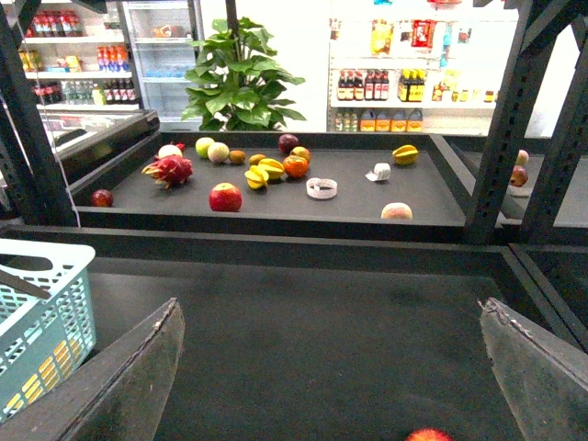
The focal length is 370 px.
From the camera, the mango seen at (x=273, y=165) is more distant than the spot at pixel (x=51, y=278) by 715 millimeters.
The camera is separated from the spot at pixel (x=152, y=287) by 798 millimeters.
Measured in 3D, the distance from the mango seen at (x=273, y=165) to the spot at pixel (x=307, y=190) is 165 millimeters.
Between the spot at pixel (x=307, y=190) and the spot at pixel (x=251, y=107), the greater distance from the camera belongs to the spot at pixel (x=251, y=107).
